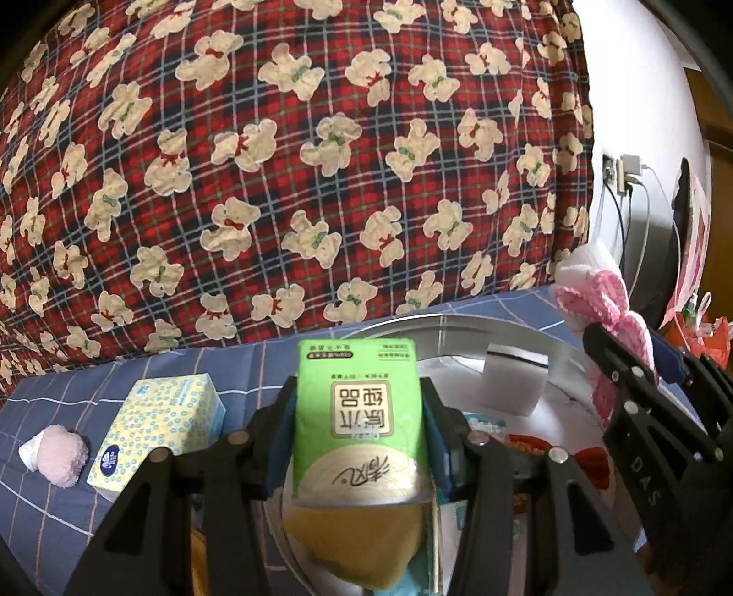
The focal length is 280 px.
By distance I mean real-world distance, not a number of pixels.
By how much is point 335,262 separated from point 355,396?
0.27m

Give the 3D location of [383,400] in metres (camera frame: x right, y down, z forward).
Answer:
(0.009, 0.032, 0.101)

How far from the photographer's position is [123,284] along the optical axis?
0.26 meters

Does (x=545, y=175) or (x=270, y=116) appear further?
(x=545, y=175)

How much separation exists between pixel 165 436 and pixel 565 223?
0.63 meters

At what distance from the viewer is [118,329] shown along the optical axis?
28.9 cm

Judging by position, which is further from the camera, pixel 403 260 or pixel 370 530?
pixel 403 260

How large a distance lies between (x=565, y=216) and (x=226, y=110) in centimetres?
55.0

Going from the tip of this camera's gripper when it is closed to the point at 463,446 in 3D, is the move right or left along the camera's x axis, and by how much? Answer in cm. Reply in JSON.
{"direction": "right", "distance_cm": 3.2}

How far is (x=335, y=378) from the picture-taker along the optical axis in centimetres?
10.6

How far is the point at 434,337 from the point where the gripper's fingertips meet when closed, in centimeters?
16.8

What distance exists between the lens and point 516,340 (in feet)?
0.81

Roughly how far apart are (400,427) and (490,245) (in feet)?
1.26

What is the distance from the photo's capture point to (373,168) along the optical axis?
307 millimetres

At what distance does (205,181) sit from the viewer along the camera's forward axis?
0.25m

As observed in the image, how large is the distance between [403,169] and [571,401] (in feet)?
1.06

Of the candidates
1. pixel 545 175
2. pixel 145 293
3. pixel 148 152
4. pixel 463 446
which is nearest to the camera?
pixel 463 446

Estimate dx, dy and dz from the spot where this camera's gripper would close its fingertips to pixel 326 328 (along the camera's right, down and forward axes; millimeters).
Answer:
(-44, -14, 256)

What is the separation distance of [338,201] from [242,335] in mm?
221

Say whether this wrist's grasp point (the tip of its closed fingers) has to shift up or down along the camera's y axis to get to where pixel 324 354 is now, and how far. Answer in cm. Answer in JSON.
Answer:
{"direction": "up", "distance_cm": 1.8}

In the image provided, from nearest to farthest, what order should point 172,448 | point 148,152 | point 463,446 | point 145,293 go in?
point 463,446 → point 172,448 → point 148,152 → point 145,293

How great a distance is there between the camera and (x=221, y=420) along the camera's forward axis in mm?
231

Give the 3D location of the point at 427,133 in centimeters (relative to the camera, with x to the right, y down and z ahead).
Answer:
(8.9, -23.1, 29.8)

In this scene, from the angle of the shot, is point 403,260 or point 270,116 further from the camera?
point 403,260

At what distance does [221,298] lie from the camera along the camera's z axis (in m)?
0.33

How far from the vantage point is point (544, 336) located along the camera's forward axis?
21.9cm

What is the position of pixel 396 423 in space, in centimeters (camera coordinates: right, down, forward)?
(1.3, 4.0, 9.5)
